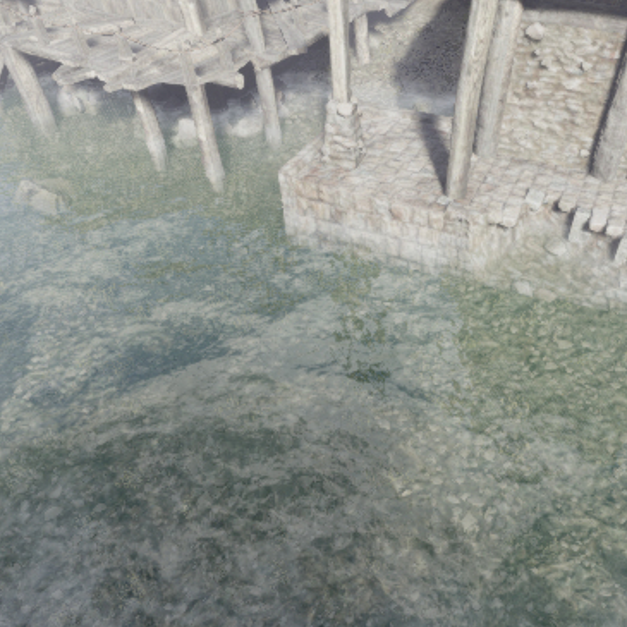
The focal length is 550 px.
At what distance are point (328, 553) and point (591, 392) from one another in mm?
5168

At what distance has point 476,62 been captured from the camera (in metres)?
9.64

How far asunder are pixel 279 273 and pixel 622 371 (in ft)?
23.8

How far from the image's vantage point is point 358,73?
1868cm

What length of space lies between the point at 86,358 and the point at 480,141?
9.16 m

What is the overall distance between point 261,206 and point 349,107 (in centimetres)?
375

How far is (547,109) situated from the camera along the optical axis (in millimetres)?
11545

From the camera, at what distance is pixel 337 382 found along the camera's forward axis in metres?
9.74

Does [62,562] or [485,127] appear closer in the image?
[62,562]

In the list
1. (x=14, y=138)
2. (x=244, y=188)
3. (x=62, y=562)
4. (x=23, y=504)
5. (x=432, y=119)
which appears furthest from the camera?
(x=14, y=138)

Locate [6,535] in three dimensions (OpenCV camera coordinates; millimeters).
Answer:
(-4249, 3184, 8168)

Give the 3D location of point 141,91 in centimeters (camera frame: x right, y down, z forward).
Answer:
(-399, -523, 1528)

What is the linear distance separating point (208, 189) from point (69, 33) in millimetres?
5838

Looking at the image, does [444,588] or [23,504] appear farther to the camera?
[23,504]

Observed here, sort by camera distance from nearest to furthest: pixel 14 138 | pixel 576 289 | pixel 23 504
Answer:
1. pixel 23 504
2. pixel 576 289
3. pixel 14 138

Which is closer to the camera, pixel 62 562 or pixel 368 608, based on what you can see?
pixel 368 608

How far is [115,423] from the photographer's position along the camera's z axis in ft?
31.6

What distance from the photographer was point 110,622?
6.90 metres

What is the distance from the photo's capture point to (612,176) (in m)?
11.3

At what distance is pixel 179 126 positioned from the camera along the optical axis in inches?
688

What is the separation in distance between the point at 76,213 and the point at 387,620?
12722 mm

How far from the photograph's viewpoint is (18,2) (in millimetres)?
20181

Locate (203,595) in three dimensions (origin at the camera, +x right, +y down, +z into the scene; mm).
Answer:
(-1408, 3687, 7013)
